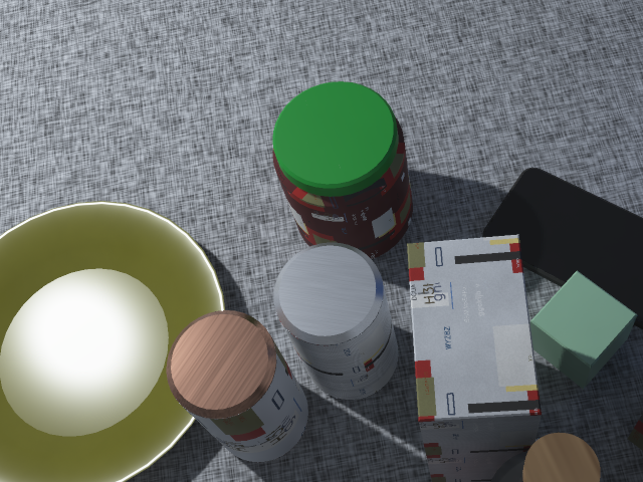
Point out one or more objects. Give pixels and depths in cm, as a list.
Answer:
- box (472, 355): 44.9 cm
- jar (344, 167): 58.7 cm
- can (238, 386): 52.6 cm

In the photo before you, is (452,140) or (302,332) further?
(452,140)

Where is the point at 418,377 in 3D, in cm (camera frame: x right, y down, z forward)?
(4.7, 6.6, 44.8)

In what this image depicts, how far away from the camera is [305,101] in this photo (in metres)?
0.61

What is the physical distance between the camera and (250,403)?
52.3cm

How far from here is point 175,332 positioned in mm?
674

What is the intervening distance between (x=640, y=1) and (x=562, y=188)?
190mm

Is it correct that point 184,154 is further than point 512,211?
Yes

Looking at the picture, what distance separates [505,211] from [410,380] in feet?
0.47

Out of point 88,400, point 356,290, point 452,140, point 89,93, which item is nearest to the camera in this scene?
point 356,290

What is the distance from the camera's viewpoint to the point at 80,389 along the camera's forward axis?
66.8cm

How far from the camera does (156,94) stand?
0.78m

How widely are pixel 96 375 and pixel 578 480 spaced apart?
402 mm

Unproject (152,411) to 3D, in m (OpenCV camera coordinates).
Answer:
(-0.119, 0.120, 0.648)

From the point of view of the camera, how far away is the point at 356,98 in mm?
608

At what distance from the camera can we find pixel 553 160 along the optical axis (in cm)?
69.5

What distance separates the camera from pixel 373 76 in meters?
0.75

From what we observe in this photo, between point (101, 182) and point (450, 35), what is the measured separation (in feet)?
1.02
